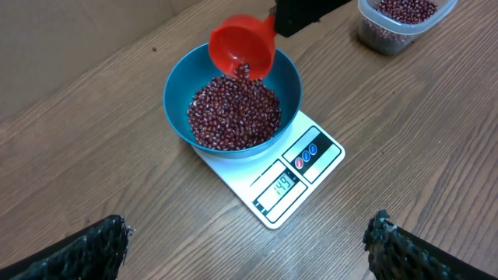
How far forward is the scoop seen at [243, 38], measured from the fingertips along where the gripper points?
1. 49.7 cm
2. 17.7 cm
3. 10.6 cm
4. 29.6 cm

2.

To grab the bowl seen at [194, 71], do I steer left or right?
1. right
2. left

2.

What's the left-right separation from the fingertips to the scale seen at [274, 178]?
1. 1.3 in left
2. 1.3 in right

2.

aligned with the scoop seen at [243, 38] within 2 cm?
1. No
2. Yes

1.

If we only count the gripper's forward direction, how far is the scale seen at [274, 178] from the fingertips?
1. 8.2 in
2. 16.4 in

1.

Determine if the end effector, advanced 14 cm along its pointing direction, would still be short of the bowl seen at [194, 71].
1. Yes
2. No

1.

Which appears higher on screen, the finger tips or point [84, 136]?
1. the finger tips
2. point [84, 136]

2.

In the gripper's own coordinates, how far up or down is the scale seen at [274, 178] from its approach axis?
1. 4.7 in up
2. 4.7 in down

2.

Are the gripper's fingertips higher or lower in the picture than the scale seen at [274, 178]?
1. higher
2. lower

2.

